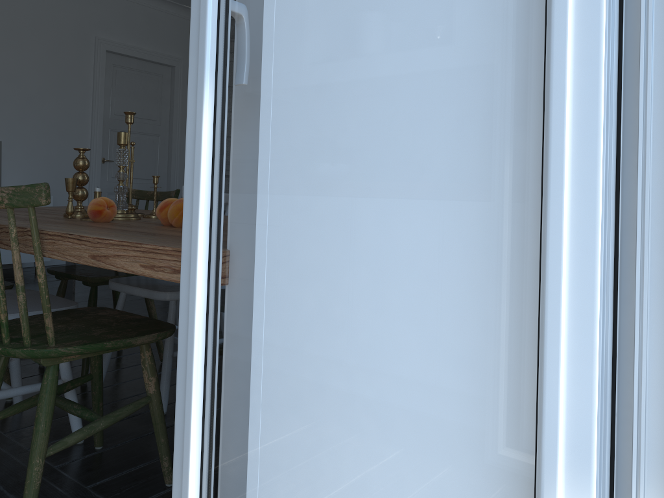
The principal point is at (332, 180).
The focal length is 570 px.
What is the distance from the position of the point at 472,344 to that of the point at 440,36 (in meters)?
8.79

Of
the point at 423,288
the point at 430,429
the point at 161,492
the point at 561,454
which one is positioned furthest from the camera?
the point at 423,288

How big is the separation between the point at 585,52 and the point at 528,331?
1686cm

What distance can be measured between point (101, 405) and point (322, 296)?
1453 centimetres

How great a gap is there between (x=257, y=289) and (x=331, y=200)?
3.30m

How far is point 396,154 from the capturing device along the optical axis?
55.2 ft

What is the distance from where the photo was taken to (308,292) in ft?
52.4

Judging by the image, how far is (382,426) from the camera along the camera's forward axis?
15218 mm

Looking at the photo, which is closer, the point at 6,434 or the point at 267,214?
the point at 6,434

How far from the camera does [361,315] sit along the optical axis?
53.0 feet

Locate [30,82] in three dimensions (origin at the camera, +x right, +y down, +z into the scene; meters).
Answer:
(-3.03, -0.99, 5.72)

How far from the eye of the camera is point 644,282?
18.7 inches

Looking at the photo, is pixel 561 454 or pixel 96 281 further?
pixel 96 281

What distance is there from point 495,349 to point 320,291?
514cm

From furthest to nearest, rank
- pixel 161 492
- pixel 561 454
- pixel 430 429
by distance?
pixel 430 429 > pixel 161 492 > pixel 561 454

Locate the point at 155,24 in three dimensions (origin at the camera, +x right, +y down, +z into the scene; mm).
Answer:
(-2123, -1874, 6861)

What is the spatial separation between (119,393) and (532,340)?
15410 millimetres

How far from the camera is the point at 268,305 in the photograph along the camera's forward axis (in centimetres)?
1550

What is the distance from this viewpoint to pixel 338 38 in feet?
53.2

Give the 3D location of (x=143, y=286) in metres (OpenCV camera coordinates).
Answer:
(-0.73, 0.41, 2.21)

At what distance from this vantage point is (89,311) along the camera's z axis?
1736 mm

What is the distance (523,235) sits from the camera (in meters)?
16.4

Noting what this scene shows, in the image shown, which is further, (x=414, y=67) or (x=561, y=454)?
(x=414, y=67)
